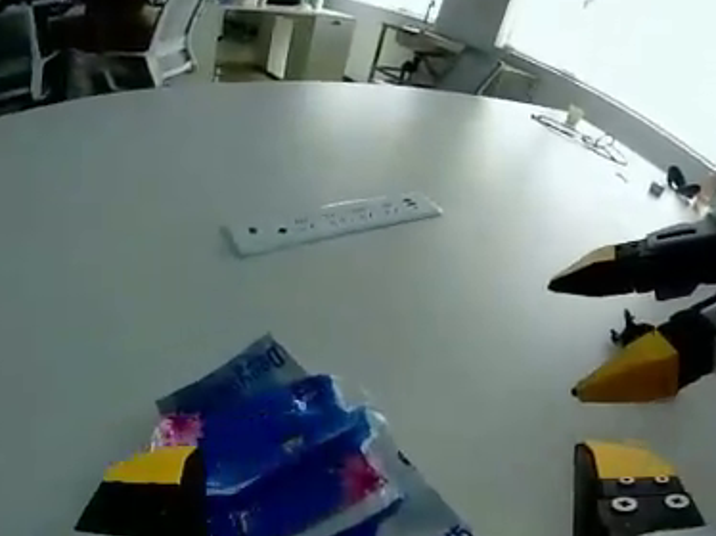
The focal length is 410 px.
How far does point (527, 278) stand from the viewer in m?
0.479

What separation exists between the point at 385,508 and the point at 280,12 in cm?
339.6

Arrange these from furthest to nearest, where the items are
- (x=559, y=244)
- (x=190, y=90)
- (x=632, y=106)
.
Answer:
(x=632, y=106) > (x=190, y=90) > (x=559, y=244)

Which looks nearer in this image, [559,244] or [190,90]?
[559,244]

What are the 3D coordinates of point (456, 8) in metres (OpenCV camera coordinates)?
(0.737, -2.062, 2.642)

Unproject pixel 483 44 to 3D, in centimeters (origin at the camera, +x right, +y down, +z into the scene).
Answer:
(90.5, -167.7, 257.5)

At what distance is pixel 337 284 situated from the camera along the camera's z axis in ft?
1.296

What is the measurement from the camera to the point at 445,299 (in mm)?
412

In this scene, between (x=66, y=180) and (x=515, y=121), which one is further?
(x=515, y=121)

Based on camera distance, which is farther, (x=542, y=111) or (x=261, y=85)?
(x=542, y=111)

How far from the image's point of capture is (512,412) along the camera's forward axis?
313mm

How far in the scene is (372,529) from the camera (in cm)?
21.1

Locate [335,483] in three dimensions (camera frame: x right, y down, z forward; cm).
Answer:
(-1.5, 12.9, 21.7)

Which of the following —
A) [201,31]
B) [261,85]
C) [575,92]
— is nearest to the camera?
[261,85]

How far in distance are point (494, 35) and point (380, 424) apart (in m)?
3.035

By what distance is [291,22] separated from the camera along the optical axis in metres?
3.145

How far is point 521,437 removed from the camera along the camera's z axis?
294mm

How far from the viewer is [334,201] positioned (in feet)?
1.686

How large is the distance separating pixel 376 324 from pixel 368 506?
17.6 centimetres

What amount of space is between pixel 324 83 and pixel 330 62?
2571 mm

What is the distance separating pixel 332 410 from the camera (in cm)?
24.5

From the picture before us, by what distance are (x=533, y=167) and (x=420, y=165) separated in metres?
0.341

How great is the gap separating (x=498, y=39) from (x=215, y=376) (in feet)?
9.909
